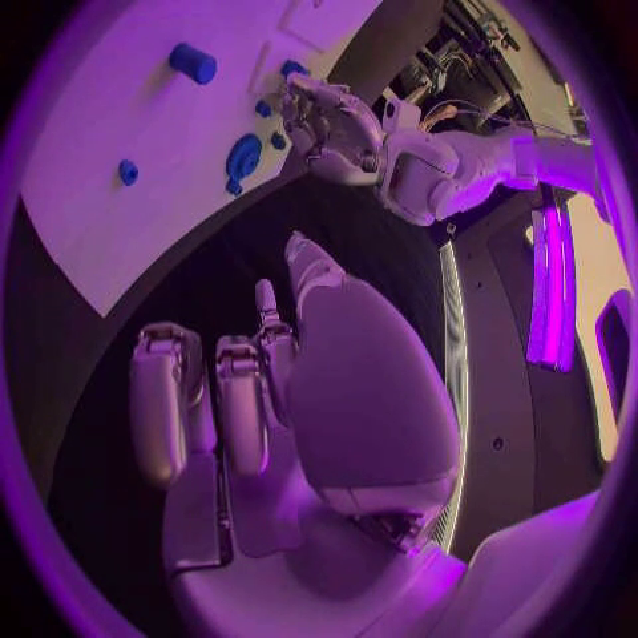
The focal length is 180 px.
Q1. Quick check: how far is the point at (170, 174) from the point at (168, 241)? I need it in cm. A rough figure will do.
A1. 9

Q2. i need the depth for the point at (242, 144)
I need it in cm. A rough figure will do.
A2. 18

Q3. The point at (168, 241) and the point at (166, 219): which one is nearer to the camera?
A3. point at (166, 219)

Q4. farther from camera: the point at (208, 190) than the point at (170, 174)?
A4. Yes.

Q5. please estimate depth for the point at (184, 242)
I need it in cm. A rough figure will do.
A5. 24

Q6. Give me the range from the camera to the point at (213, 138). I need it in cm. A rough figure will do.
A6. 14

